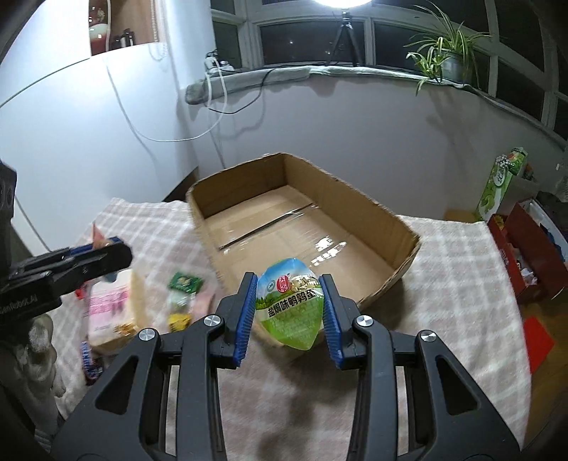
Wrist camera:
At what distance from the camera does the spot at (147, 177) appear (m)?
roughly 0.555 metres
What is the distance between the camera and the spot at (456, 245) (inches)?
roughly 9.2 inches
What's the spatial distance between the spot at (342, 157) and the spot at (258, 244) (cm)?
roughly 47.8 centimetres
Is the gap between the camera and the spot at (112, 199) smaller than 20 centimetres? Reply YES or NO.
NO
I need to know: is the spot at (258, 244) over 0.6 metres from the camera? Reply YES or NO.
NO
